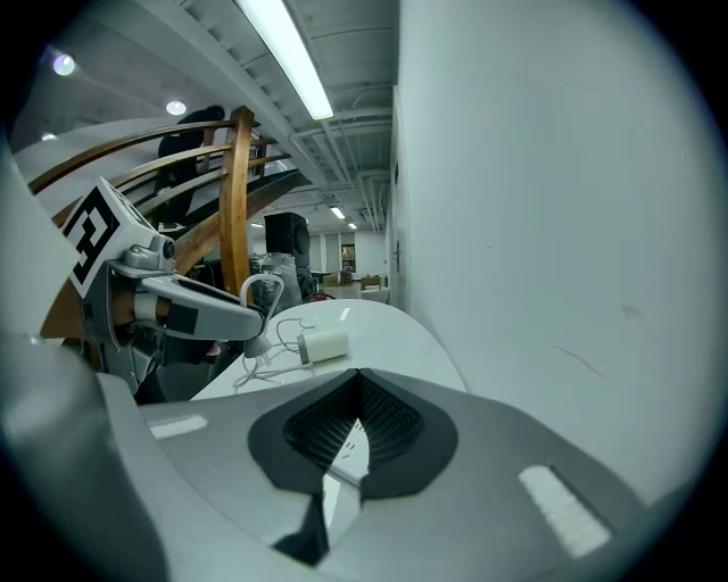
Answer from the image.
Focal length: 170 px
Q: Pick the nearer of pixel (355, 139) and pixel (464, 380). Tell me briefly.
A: Should be pixel (464, 380).
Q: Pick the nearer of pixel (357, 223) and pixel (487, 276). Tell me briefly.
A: Should be pixel (487, 276).
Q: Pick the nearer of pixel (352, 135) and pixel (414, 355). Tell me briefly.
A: Should be pixel (414, 355).
